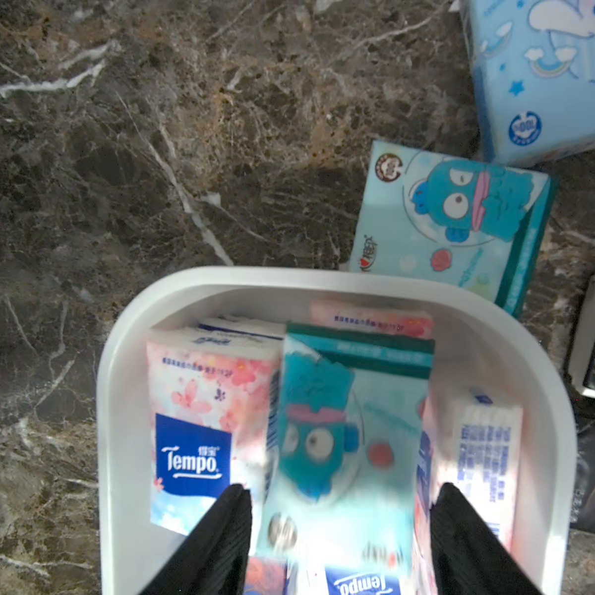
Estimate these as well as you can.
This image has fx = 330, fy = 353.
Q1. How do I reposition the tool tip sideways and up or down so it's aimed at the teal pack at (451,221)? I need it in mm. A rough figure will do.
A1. right: 45 mm, up: 56 mm

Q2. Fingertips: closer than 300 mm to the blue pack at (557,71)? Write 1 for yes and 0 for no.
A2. 1

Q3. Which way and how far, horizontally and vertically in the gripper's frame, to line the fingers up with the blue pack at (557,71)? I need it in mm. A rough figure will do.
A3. right: 80 mm, up: 105 mm

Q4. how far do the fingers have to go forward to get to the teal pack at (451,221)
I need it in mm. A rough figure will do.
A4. 69 mm

